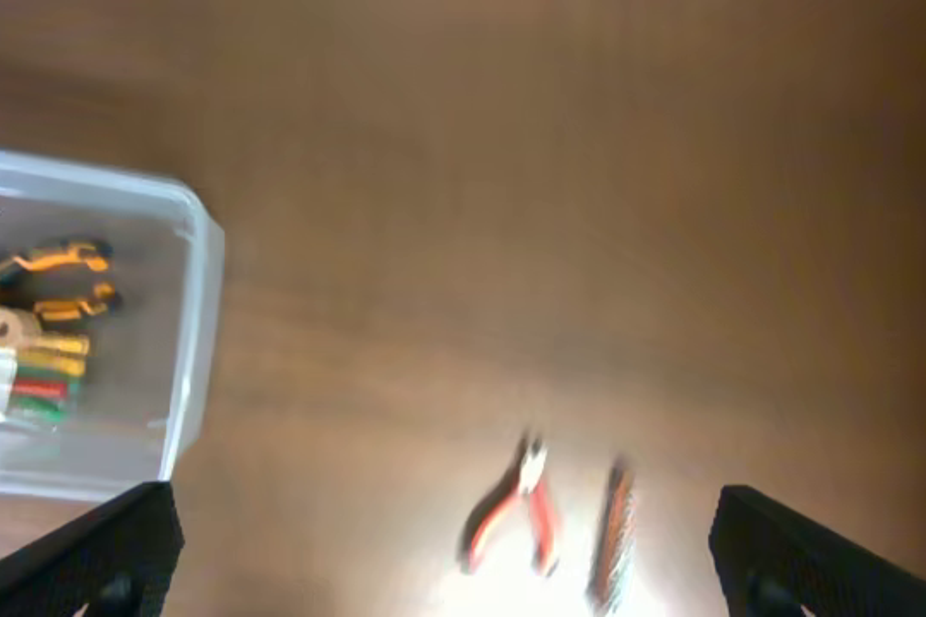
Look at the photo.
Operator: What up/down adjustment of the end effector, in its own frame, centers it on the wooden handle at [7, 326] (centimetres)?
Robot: Down 9.0 centimetres
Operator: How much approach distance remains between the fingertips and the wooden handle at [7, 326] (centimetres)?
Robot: 24.8 centimetres
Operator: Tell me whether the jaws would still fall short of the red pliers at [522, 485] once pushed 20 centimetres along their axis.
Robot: Yep
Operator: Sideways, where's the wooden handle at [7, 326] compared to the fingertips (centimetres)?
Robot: Left 28.3 centimetres
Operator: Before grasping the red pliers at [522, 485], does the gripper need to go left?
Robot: Nope
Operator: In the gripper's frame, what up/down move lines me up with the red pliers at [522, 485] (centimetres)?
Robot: Down 24.0 centimetres
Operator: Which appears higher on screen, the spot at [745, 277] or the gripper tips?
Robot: The spot at [745, 277]
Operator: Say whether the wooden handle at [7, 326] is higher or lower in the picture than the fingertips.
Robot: Higher
